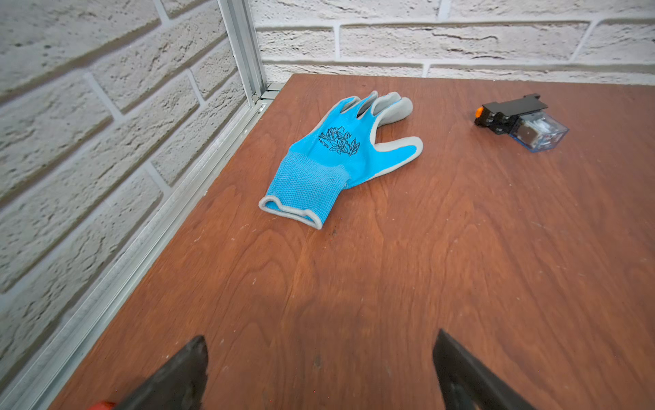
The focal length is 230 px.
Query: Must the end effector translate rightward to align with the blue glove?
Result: Yes.
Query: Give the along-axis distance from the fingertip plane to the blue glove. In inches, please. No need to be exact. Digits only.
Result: 7
